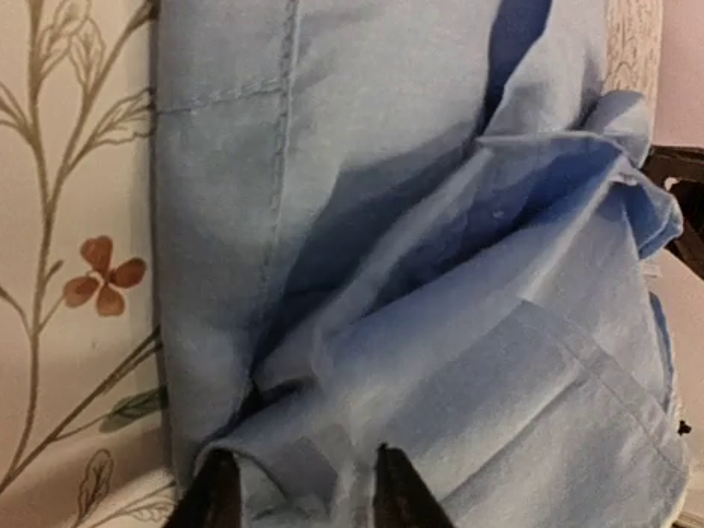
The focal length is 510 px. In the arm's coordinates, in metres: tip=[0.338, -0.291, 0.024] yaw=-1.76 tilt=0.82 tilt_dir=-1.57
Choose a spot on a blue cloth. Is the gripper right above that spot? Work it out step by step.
Blue cloth: at (409, 215)
Going straight down, the gripper lands at: (308, 469)
Gap right in the picture ≈ 0.044 m
Gap up in the picture ≈ 0.040 m
Picture right, in the arm's axes = (cos(yaw), sin(yaw)) = (cos(-1.76), sin(-1.76)) = (-0.188, -0.982)
Picture up, in the arm's axes = (-sin(yaw), cos(yaw)) = (0.982, -0.188)
Move = gap right × picture right + gap up × picture up = 0.044 × (-0.188, -0.982) + 0.040 × (0.982, -0.188) = (0.031, -0.051) m
New position = tip + move = (0.338, -0.291) + (0.031, -0.051) = (0.369, -0.342) m
Distance to move = √(0.031² + (-0.051)²) = 0.060 m
Lined up (within 0.02 m)? 0.060 ≥ 0.02, so no
